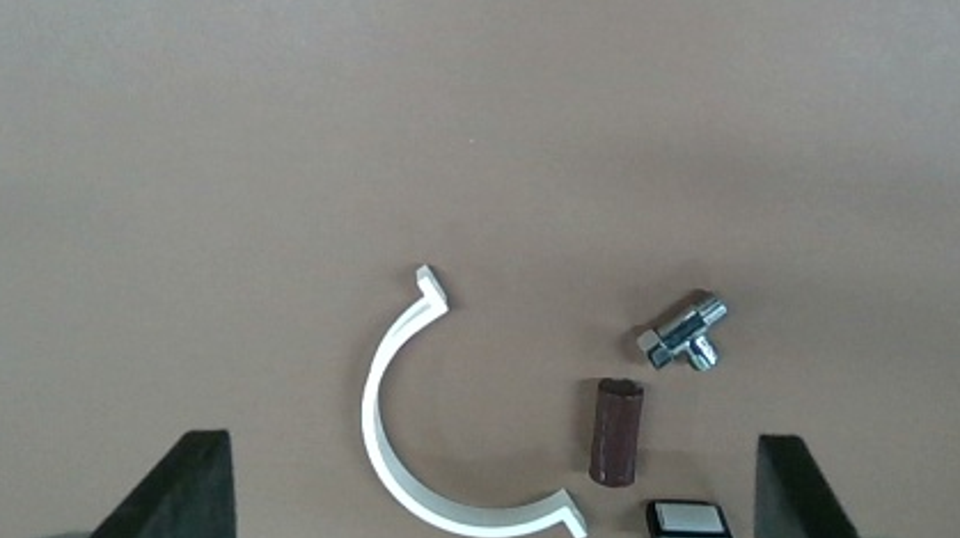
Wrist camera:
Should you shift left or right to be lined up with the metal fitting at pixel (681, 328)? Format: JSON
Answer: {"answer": "right"}
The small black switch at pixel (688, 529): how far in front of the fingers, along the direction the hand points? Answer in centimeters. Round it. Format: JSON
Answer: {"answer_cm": 38}
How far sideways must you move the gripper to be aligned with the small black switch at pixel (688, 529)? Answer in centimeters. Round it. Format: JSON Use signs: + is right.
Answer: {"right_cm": 10}
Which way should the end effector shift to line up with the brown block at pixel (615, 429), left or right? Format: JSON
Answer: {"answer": "right"}
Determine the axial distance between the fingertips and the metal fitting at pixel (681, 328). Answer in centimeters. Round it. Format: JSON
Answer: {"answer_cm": 38}
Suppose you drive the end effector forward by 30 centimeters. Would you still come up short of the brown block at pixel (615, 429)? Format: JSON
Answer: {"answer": true}
